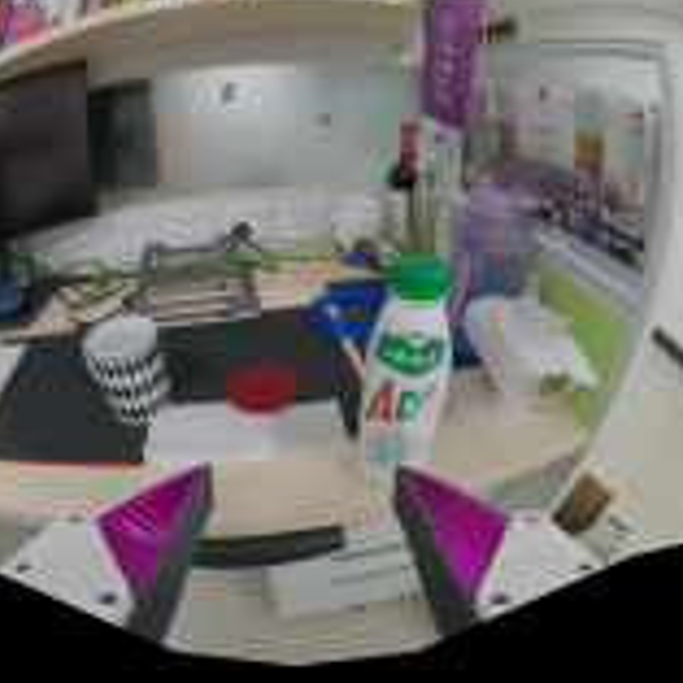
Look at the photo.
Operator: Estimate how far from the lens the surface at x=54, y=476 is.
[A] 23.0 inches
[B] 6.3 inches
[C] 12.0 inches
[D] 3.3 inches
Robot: [C]
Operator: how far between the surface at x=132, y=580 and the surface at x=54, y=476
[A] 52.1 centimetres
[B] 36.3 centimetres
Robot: [B]
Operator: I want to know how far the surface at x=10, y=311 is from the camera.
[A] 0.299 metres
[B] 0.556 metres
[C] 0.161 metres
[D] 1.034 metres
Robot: [B]
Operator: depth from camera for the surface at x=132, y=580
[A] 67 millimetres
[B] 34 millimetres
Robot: [A]
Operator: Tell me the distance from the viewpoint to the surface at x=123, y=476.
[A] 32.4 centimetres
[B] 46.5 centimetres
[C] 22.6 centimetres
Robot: [A]
